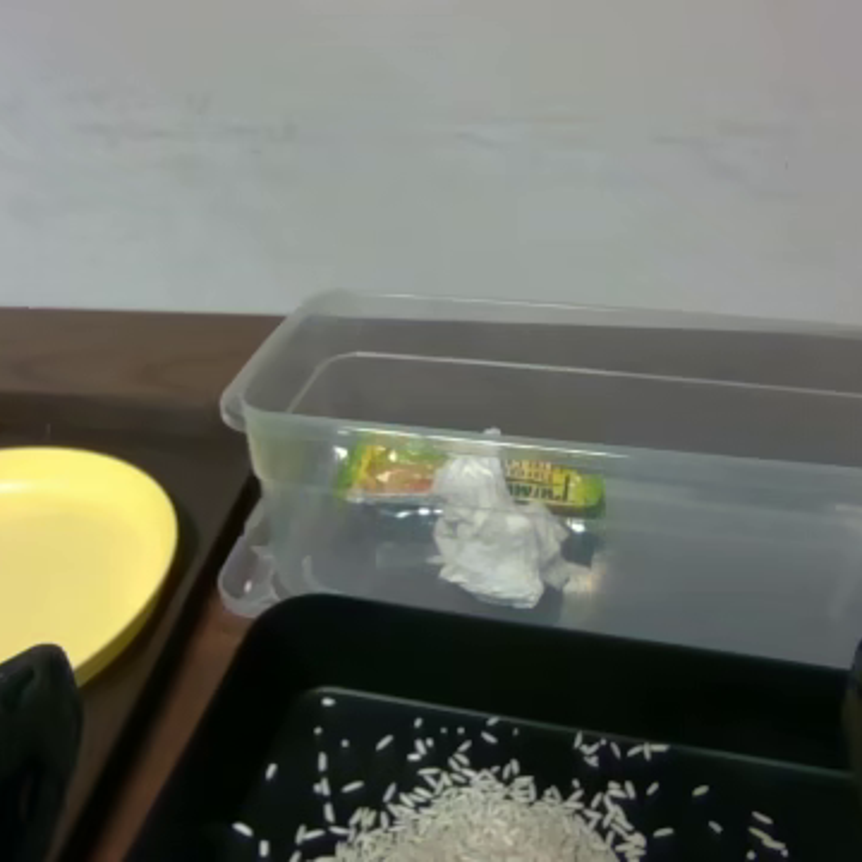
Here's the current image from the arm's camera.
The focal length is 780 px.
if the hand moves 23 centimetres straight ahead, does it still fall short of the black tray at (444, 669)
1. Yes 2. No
2

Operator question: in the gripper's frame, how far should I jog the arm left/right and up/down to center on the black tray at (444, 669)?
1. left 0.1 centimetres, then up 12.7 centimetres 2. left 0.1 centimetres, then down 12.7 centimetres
2

